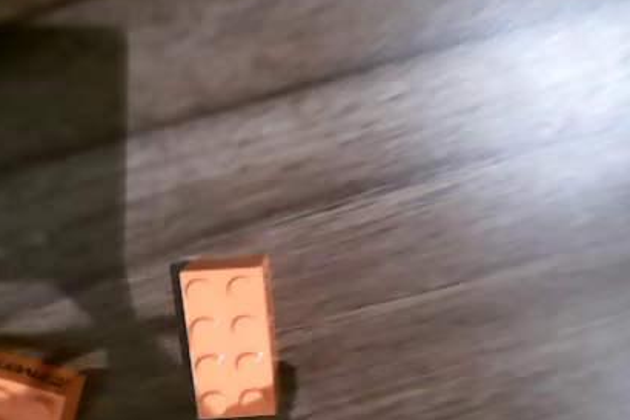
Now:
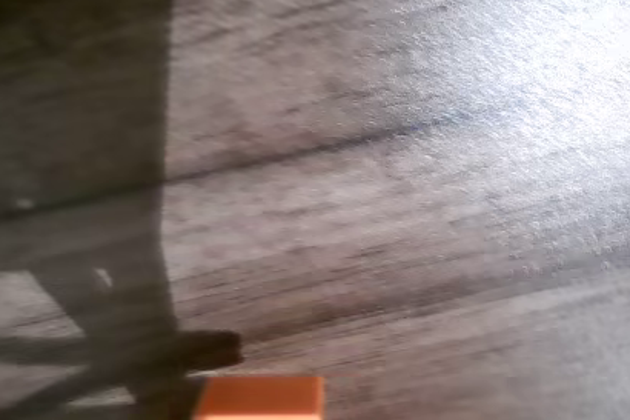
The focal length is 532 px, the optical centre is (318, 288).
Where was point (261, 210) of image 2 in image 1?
[219, 142]
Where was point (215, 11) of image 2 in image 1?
[183, 19]
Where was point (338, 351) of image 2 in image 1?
[277, 238]
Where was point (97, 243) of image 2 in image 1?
[113, 171]
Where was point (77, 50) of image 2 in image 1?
[98, 47]
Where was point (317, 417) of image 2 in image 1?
[262, 268]
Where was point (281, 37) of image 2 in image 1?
[223, 31]
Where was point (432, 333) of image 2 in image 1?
[339, 220]
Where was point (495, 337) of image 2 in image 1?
[381, 220]
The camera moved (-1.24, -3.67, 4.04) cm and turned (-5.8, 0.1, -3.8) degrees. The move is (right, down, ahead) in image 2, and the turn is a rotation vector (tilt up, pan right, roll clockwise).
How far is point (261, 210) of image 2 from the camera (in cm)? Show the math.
Match in image 1: (219, 142)
Lens distortion: small
Without the rotation = (219, 142) rotated by (5.8, -0.1, 3.8) degrees = (227, 76)
Shift in y = 76 − 210 = -134 px
Pixels from centre = 76 − 288 = -212 px
Depth = (focal length × move down − pixels from centre × move ahead) ÷ shift = (532 × (-3.67) − (-212) × 4.04) ÷ (-134) = (-1952.44 − (-856.48)) ÷ (-134) = -1095.96 ÷ (-134) = 8.2 cm
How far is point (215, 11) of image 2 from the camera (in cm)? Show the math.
Match in image 1: (183, 19)
Lens distortion: small
Without the rotation = (183, 19) rotated by (5.8, -0.1, 3.8) degrees = (195, -62)
Shift in y = -62 − 11 = -73 px
Pixels from centre = -62 − 288 = -350 px
Depth = (focal length × move down − pixels from centre × move ahead) ÷ shift = (532 × (-3.67) − (-350) × 4.04) ÷ (-73) = (-1952.44 − (-1414)) ÷ (-73) = -538.44 ÷ (-73) = 7.4 cm
